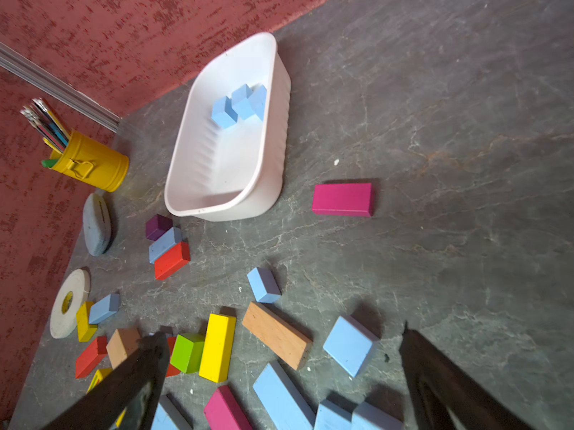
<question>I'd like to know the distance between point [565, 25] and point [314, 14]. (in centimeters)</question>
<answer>30.4 centimetres</answer>
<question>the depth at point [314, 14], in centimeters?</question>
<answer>38.6 centimetres</answer>
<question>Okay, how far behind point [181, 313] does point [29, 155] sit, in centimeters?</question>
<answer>24.7 centimetres</answer>
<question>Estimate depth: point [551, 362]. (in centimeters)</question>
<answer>15.8 centimetres</answer>
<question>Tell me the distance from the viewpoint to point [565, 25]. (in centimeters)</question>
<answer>20.9 centimetres</answer>
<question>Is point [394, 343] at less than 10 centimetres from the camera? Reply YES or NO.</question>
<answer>NO</answer>
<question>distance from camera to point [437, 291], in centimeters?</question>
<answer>19.8 centimetres</answer>
